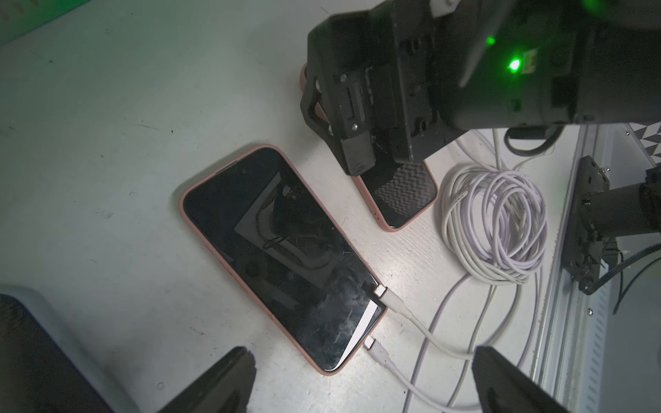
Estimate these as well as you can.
the phone breadth: 73 mm
length of the phone: 154 mm
the phone camera distance: 159 mm
lens-to-table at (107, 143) distance: 138 mm
